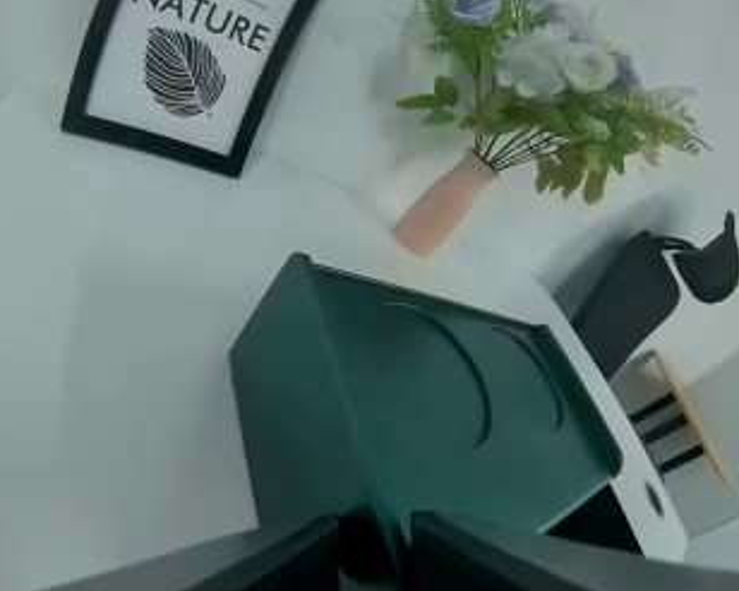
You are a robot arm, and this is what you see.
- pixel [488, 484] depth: 141 mm.
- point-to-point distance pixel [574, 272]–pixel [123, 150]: 875 mm.
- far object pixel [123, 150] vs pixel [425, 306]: Pixel [123, 150].
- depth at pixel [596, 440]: 235 mm.
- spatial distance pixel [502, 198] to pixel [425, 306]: 416 mm.
